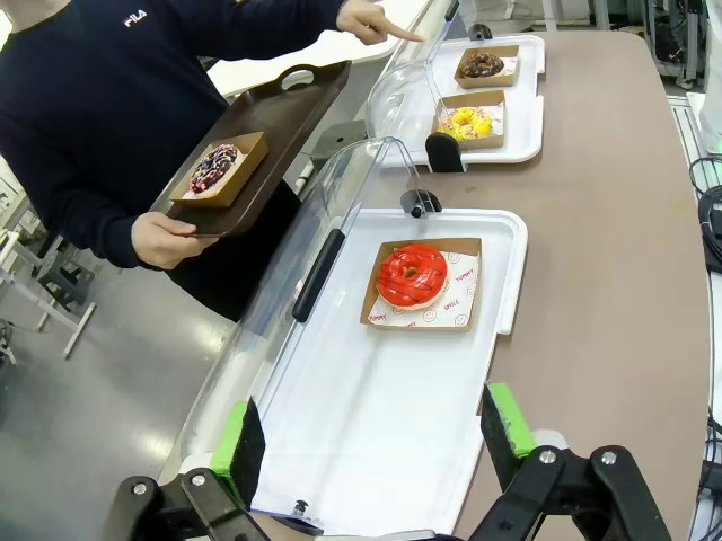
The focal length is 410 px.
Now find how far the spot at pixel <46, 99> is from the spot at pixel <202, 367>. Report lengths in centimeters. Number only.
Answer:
161.9
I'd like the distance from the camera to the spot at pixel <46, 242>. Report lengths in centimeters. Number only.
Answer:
289.2
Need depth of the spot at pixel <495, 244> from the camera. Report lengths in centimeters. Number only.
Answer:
52.1
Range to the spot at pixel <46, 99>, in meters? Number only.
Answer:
0.449
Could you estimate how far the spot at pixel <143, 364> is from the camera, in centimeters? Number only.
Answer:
204.4
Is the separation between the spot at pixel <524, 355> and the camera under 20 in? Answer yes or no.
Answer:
Yes
